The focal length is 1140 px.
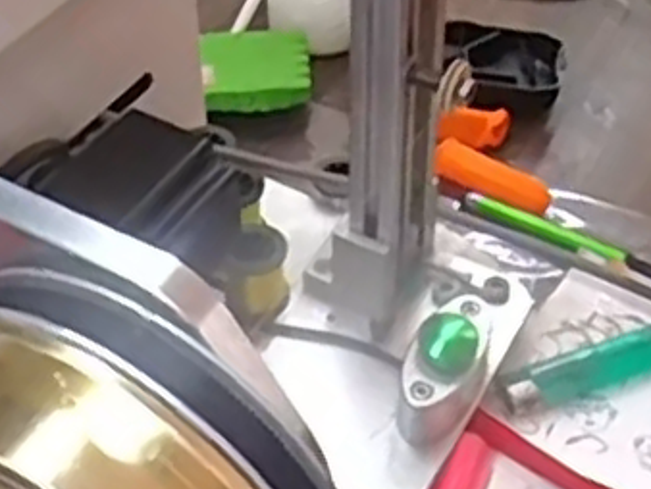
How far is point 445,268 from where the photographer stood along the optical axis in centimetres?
51.3

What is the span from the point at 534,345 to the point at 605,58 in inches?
7.98

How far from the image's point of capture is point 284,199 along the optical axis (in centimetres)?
55.3

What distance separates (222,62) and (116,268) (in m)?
0.35

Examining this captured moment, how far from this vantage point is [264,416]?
25.6 cm

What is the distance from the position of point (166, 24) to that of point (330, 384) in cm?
18.8

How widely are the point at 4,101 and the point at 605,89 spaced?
1.123 feet

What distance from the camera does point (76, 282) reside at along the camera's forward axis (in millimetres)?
261

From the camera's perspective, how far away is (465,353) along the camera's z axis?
0.45 metres

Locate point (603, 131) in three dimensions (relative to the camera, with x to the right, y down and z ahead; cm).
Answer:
(14.8, -6.0, 60.3)

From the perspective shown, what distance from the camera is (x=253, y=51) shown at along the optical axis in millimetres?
616

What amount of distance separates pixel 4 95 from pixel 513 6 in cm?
36.6

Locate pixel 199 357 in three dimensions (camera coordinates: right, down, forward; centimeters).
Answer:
(-2.7, 2.4, 25.3)

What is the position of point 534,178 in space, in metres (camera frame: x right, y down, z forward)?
(0.107, -0.034, 0.582)

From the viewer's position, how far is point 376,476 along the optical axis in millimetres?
557

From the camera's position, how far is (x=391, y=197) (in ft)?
1.49

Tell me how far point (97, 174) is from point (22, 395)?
17.1 cm

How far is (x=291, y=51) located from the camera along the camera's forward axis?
622 millimetres
